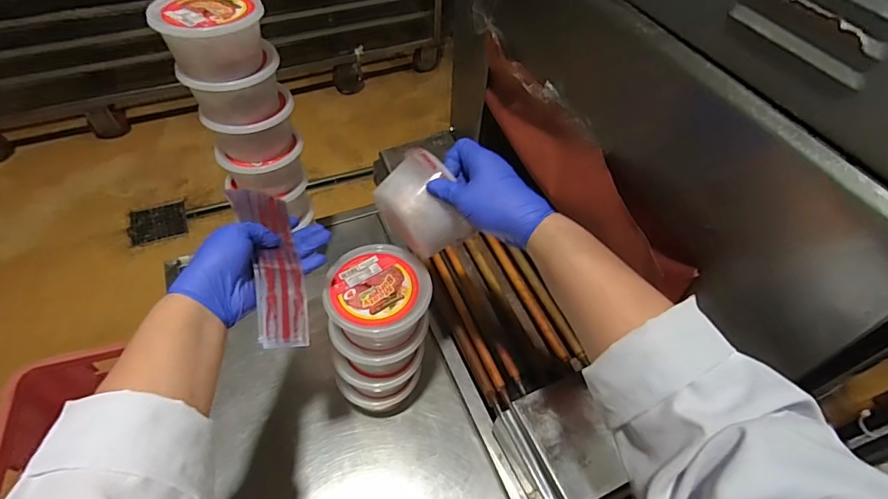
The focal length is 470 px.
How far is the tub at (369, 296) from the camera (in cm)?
54.7
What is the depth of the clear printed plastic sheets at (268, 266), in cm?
47.8
